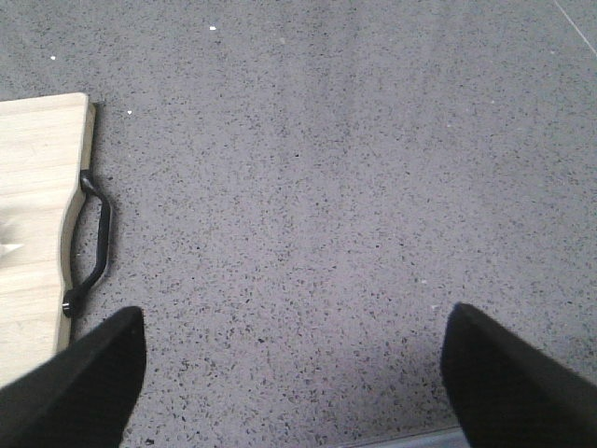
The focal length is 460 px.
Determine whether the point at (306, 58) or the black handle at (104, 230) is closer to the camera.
the black handle at (104, 230)

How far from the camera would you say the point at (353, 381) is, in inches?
11.0 in

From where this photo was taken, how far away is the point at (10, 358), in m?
0.271 m

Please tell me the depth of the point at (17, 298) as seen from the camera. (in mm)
292 mm

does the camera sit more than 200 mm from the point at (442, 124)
yes

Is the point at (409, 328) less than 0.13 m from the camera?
no

